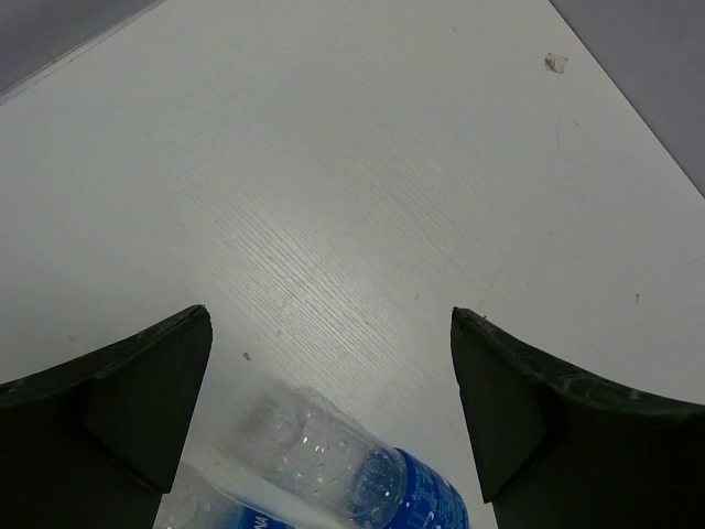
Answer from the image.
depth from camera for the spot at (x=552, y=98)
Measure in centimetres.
about 45.2 cm
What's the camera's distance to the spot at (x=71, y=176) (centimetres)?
about 31.0 cm
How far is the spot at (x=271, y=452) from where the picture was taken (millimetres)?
about 327 mm
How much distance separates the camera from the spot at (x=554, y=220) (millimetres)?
about 433 mm
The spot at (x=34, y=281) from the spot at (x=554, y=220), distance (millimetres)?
about 451 mm
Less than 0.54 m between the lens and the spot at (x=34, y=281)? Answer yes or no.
yes
